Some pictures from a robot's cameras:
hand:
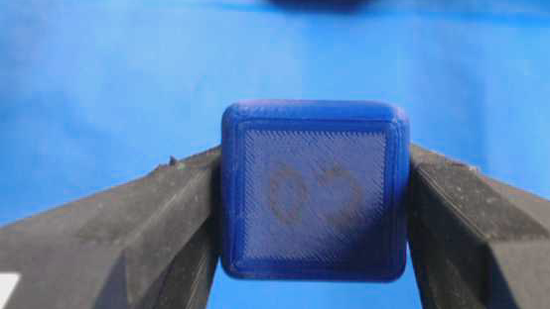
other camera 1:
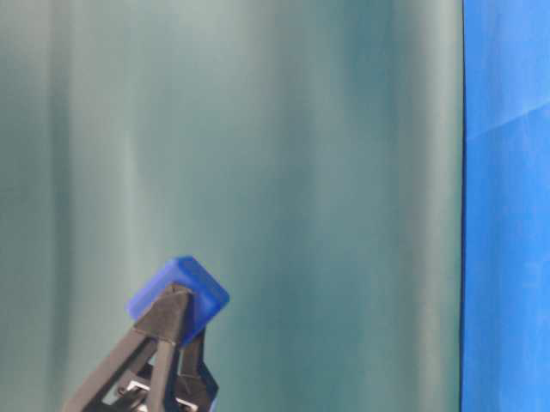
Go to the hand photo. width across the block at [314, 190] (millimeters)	41
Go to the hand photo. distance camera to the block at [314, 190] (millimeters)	141
